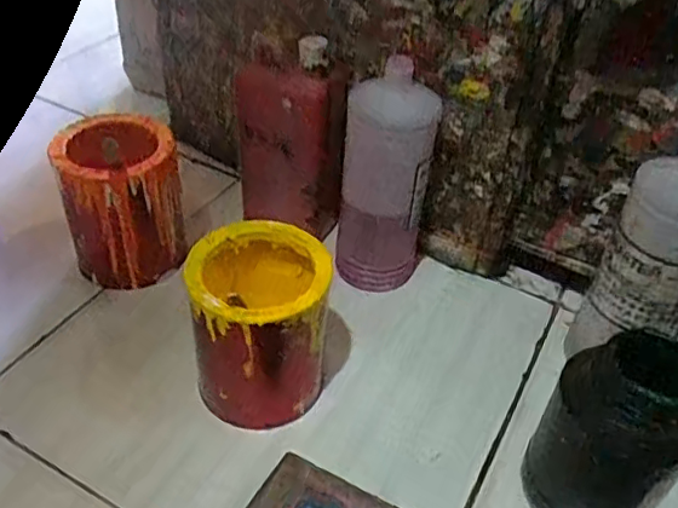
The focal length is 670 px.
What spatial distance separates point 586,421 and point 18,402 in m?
0.450

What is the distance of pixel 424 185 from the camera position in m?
0.612

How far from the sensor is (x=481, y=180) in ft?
2.073

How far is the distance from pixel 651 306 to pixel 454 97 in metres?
0.239

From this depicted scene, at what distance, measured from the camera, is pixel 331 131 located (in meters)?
0.637

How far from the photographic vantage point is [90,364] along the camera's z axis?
60.5 cm

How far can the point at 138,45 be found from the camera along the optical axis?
0.870 metres

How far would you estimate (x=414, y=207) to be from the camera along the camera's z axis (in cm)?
62.2

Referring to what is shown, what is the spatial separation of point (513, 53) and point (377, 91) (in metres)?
0.113

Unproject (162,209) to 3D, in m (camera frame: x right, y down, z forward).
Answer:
(-0.163, -0.041, 0.623)

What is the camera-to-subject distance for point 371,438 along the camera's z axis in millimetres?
592

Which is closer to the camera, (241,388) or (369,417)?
(241,388)

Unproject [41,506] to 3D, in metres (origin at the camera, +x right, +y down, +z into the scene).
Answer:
(-0.221, 0.188, 0.500)

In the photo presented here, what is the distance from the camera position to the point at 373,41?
0.598 metres

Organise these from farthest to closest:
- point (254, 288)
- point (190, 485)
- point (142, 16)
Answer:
1. point (142, 16)
2. point (254, 288)
3. point (190, 485)

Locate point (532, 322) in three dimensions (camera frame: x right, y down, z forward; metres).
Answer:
(0.195, 0.069, 0.678)

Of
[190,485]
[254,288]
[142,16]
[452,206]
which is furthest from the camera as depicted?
[142,16]

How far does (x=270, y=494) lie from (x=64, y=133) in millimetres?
373

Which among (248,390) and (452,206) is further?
(452,206)

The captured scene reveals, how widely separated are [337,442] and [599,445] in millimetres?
230

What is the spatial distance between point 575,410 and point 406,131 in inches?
10.70

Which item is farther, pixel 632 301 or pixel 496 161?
pixel 496 161

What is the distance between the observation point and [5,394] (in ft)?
1.865
